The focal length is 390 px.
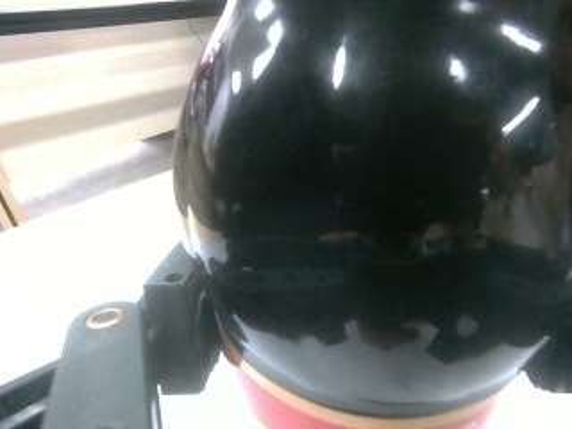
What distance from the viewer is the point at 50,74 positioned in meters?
1.233

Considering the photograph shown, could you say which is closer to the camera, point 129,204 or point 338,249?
point 338,249

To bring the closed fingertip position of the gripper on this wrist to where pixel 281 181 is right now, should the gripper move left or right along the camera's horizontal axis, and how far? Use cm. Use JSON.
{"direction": "left", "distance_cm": 2.1}

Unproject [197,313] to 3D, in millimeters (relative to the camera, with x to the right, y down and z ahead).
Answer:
(-18, 21, 83)

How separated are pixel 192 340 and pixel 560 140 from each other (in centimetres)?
7.3

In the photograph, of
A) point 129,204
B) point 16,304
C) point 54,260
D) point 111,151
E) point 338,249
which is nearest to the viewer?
point 338,249

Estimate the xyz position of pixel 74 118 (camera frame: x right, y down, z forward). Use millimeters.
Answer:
(-689, -313, 1333)

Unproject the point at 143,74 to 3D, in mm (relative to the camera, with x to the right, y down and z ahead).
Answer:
(-500, -499, 1426)

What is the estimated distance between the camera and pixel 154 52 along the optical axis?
4.651 ft

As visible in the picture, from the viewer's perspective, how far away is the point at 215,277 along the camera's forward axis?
0.069m

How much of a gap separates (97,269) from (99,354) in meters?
0.234

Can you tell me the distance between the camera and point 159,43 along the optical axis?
1417 mm

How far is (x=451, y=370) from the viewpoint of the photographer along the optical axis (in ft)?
0.198

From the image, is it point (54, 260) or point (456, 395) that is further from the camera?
point (54, 260)

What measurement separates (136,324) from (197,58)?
63.98 inches

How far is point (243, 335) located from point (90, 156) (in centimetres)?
152.6

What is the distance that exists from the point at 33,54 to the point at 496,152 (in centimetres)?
143.7

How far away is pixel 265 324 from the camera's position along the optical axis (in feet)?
0.217

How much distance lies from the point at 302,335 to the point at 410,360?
0.69 inches

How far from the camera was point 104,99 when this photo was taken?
1371mm

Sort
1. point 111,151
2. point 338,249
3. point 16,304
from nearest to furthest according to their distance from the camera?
point 338,249 → point 16,304 → point 111,151

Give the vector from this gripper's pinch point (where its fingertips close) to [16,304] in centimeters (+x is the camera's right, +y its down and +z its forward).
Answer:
(-18.4, 4.8, 14.0)

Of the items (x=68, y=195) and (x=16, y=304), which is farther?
(x=68, y=195)

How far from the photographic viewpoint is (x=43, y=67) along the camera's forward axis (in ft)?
3.986

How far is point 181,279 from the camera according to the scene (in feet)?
0.263

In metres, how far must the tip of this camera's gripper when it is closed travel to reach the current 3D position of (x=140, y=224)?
0.281

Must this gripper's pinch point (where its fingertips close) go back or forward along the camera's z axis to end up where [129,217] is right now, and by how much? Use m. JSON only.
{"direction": "forward", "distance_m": 0.250}
